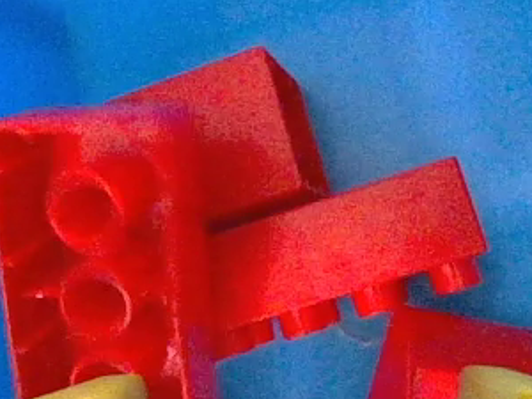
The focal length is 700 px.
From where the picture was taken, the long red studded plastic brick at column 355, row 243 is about 13.0 cm away.
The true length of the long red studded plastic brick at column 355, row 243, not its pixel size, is 5.1 cm.
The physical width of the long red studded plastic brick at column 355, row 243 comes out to 2.3 cm.
